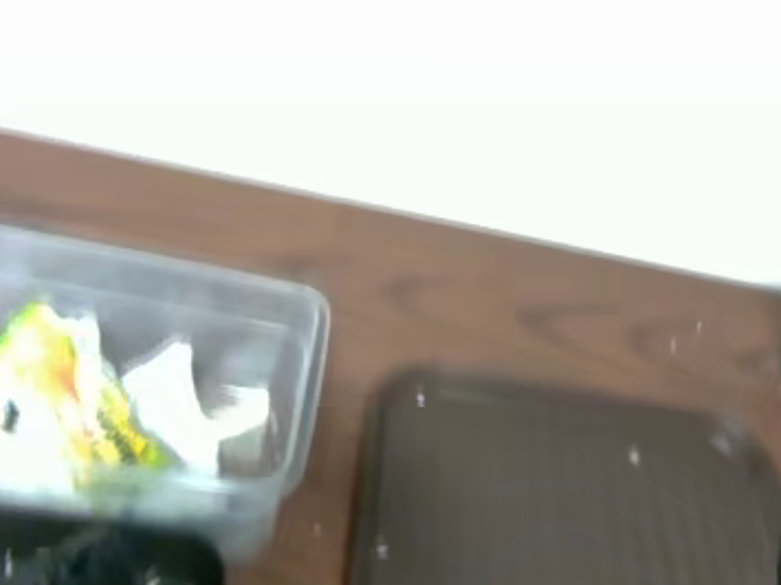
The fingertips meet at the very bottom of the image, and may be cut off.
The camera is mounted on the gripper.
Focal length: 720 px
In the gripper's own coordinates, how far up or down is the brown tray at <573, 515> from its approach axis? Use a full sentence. The up/down move of the end effector in its own frame that lines it up with the brown tray at <573, 515> is 24.8 cm down.
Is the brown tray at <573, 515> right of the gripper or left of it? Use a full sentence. With the gripper as reference, the brown tray at <573, 515> sits to the right.
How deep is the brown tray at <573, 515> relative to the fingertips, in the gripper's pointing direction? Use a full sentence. The gripper's remaining advance to be level with the brown tray at <573, 515> is 28.5 cm.
